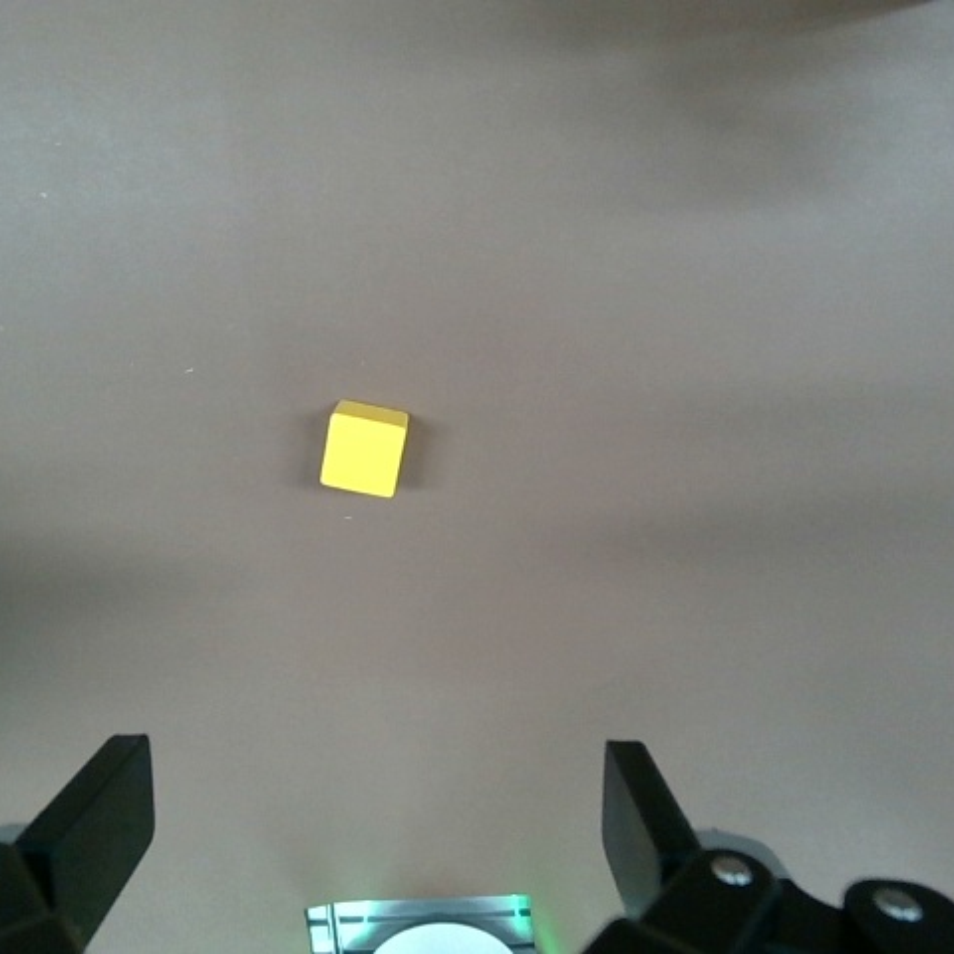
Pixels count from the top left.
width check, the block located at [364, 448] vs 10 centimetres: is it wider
nope
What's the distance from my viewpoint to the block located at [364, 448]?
The block located at [364, 448] sits about 50.4 centimetres away.
